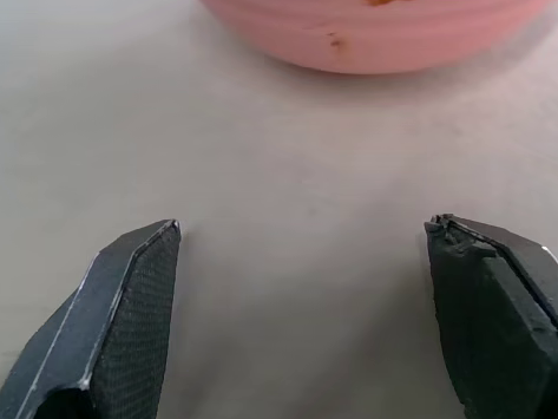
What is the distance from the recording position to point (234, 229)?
0.11m

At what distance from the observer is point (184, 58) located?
16.0 cm

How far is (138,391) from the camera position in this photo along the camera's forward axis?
0.07 metres

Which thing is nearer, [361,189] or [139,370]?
[139,370]

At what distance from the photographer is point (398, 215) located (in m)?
0.11

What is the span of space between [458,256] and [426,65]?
6.2cm

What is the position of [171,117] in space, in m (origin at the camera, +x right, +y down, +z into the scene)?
(-0.033, -0.028, 0.142)

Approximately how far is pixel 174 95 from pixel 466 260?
0.344 ft

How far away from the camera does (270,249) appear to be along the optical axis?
0.11 meters

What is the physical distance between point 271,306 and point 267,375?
15mm

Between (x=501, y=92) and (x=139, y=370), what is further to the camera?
(x=501, y=92)

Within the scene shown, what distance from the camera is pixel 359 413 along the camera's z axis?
0.275ft

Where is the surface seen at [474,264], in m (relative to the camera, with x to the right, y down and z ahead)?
(0.032, 0.009, 0.078)

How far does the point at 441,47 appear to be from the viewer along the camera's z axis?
11.8 cm

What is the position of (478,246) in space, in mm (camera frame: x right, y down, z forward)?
(33, 6, 80)

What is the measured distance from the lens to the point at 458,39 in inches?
4.59

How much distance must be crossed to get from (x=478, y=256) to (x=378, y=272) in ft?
0.09

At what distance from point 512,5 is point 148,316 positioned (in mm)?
106

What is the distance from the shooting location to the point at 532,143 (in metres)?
0.12

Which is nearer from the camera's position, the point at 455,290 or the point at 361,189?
the point at 455,290

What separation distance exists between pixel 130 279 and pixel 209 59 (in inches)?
4.24
